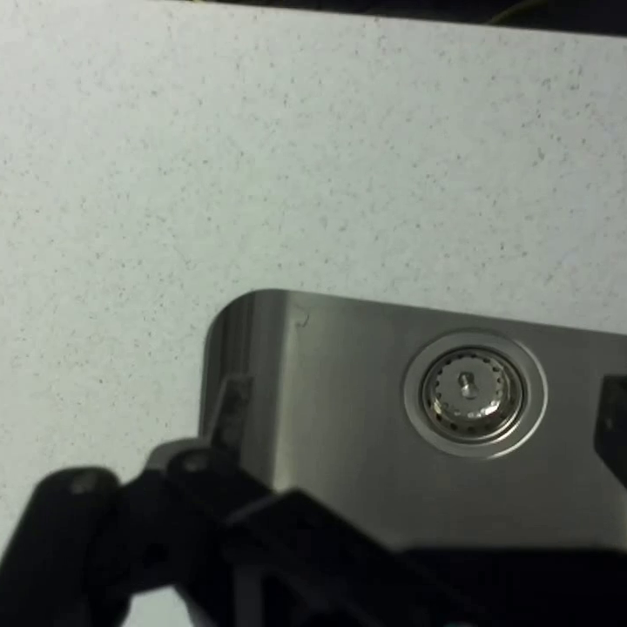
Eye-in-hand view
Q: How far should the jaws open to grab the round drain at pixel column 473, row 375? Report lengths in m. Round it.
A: 0.12
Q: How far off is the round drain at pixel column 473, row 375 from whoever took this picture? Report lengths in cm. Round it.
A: 56
